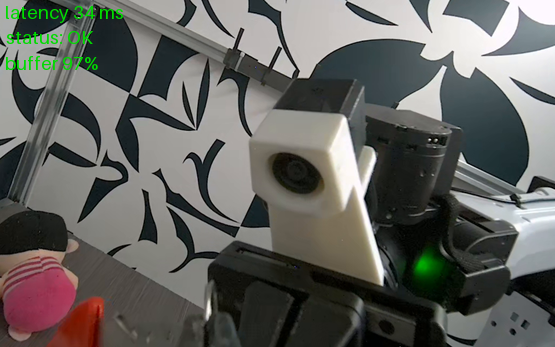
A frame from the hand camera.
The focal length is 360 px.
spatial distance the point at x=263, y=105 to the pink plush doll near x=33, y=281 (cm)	49
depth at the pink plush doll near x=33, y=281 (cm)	46
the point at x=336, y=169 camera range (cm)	13
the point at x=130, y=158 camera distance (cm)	74
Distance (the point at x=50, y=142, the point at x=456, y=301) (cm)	77
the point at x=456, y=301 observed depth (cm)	26
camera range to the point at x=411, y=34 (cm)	72
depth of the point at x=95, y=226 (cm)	76
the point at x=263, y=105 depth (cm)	73
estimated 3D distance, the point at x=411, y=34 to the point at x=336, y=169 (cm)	68
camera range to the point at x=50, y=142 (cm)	72
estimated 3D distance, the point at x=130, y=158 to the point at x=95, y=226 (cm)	17
